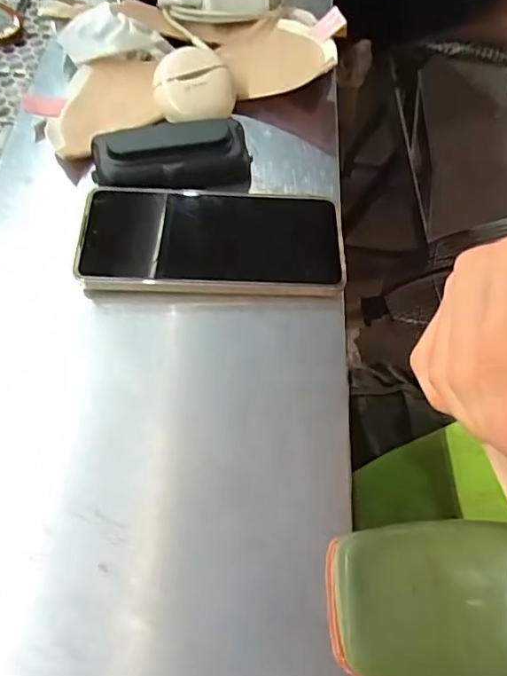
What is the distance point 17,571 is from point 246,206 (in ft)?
0.81

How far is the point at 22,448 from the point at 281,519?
140 mm

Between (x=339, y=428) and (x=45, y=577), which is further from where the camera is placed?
(x=339, y=428)

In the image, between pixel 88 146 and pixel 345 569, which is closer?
pixel 345 569

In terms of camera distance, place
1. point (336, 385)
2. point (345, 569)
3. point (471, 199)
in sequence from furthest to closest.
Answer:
point (471, 199) → point (336, 385) → point (345, 569)

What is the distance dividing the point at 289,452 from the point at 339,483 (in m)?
0.03

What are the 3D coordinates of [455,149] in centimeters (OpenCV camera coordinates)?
(61.2, -57.0, 161.9)

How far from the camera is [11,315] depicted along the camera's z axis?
1.082 feet

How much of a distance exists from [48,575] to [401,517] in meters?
0.29

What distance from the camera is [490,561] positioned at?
24.3cm

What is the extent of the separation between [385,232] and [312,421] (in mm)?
1064

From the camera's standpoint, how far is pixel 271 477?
280mm

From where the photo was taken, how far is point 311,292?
335 millimetres

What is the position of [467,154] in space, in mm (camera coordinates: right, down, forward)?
(666, -568, 1657)

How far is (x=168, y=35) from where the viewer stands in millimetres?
440

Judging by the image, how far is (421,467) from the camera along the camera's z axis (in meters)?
0.43

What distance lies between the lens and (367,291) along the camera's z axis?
1.19 m

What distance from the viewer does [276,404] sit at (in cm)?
30.2

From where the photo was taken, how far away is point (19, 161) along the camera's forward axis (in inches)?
15.62

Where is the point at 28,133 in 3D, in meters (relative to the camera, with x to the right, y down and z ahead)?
(-0.168, -0.153, 0.418)

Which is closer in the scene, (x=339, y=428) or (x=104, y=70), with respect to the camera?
(x=339, y=428)

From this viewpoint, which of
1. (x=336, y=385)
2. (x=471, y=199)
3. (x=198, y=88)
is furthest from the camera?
(x=471, y=199)

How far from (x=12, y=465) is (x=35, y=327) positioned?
0.08m
